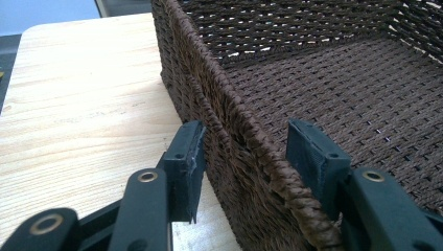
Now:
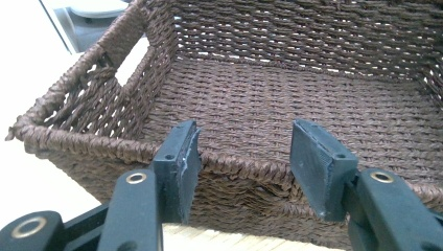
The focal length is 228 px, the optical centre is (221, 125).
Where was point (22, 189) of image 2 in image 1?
[89, 139]
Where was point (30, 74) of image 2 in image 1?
[90, 29]
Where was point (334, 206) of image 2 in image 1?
on the gripper
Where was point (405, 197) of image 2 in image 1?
on the gripper
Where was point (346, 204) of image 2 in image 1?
on the gripper
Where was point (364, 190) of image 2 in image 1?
on the gripper
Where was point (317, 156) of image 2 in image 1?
on the gripper
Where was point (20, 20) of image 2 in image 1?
out of view
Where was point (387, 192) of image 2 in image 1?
on the gripper
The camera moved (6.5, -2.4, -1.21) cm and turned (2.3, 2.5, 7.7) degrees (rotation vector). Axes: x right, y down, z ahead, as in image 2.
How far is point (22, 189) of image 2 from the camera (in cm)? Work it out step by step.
In image 1: (89, 139)
Lens distortion: small
Corrected for the turn = (89, 139) rotated by (-2.3, -2.5, -7.7) degrees = (79, 168)
Shift in x = 79 - 22 = 57 px
Pixels from centre = 79 - 221 = -142 px
Depth = (focal length × move right - pixels from centre × move ahead) / shift = (228 × 6.5 - (-142) × (-1.21)) / 57 = (1482 - 171.82) / 57 = 1310.18 / 57 = 23.0 cm
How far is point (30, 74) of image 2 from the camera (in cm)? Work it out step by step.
In image 1: (90, 29)
Lens distortion: small
Corrected for the turn = (90, 29) rotated by (-2.3, -2.5, -7.7) degrees = (67, 56)
Shift in x = 67 - 30 = 37 px
Pixels from centre = 67 - 221 = -154 px
Depth = (focal length × move right - pixels from centre × move ahead) / shift = (228 × 6.5 - (-154) × (-1.21)) / 37 = (1482 - 186.34) / 37 = 1295.66 / 37 = 35.0 cm
